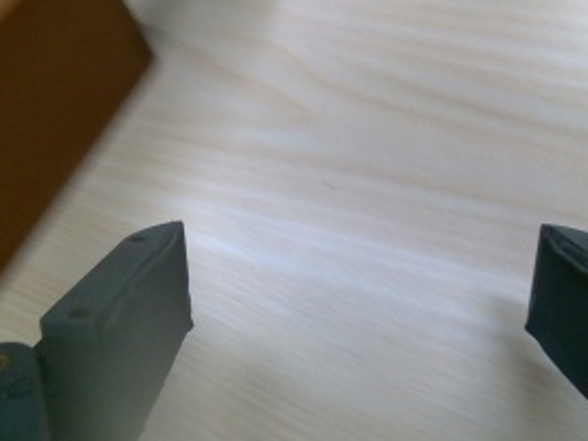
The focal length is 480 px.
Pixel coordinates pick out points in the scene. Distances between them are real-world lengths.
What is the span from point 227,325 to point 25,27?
9.4cm

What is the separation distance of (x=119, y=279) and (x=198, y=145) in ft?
0.294

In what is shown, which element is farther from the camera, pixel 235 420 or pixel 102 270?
pixel 235 420

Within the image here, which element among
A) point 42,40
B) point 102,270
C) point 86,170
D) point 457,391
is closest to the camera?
point 102,270

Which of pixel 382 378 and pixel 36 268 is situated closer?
pixel 382 378

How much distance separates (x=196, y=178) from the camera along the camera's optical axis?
0.152 metres

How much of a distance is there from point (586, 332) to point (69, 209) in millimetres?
146

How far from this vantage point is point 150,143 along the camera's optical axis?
16.2 cm

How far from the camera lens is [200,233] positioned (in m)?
0.143

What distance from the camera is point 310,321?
4.91 inches

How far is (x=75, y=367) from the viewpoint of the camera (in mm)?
65

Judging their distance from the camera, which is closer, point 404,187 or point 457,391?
point 457,391

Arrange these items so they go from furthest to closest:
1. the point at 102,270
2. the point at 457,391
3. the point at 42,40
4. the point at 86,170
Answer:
1. the point at 86,170
2. the point at 42,40
3. the point at 457,391
4. the point at 102,270

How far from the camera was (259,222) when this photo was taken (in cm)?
14.1

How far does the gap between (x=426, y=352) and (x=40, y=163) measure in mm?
123

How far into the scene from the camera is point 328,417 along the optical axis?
113 millimetres

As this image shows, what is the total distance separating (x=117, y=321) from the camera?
0.225 ft

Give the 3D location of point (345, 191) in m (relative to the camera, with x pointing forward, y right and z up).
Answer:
(0.140, 0.015, 0.008)

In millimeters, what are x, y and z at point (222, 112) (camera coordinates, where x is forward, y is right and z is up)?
(162, -24, 36)

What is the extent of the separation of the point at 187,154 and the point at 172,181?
0.010 m

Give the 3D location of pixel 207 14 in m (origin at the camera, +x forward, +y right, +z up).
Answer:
(0.185, -0.033, 0.079)

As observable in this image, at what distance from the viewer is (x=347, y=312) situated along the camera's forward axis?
124 mm

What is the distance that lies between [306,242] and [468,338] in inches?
1.96
